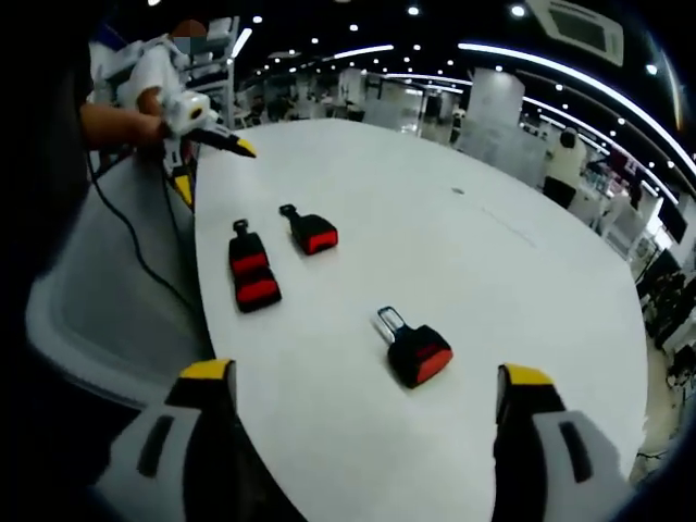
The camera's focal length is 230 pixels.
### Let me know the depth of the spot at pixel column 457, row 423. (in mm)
Close to 161 millimetres.

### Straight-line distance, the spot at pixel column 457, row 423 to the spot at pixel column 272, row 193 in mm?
It's about 510 millimetres.

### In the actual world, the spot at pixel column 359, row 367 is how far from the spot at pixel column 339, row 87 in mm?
Straight line: 5083 millimetres.

